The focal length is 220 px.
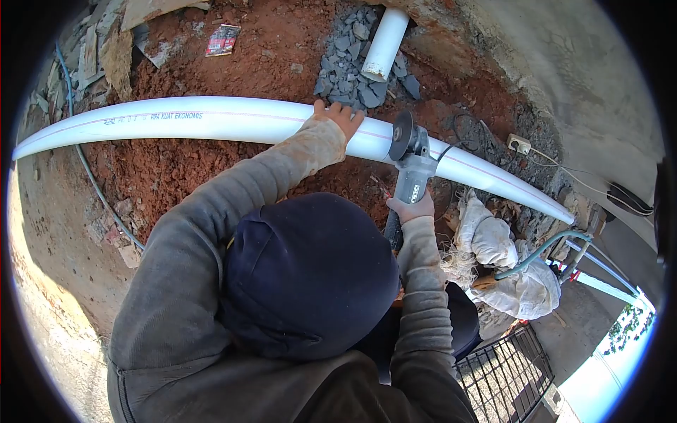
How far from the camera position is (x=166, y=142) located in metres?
0.44

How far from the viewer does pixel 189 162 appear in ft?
1.43

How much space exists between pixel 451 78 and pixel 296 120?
2.590 ft

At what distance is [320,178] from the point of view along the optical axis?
626mm

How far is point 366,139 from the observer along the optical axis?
406 mm

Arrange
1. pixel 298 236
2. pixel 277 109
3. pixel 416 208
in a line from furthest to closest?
pixel 416 208, pixel 277 109, pixel 298 236

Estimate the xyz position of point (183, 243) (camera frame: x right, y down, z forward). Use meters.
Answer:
(-0.150, 0.029, 0.165)

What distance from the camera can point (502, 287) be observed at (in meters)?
0.69

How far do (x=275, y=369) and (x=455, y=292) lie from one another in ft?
1.35

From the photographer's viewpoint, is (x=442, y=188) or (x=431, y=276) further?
(x=442, y=188)

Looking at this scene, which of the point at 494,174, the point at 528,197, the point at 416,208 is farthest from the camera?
the point at 528,197

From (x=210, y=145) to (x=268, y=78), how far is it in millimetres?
231

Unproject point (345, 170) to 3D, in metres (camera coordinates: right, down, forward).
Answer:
(0.014, -0.128, 0.653)

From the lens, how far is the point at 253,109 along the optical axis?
0.33 m

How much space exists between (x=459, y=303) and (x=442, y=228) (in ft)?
1.19

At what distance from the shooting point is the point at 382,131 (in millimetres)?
413

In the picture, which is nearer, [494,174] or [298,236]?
[298,236]

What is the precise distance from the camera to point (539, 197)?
27.22 inches

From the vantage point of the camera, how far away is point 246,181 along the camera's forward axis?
0.796 ft

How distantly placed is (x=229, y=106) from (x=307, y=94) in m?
0.30

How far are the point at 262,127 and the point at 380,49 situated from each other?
1.556 feet

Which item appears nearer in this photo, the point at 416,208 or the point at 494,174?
the point at 416,208

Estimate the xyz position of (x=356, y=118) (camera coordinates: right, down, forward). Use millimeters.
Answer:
(28, -175, 375)
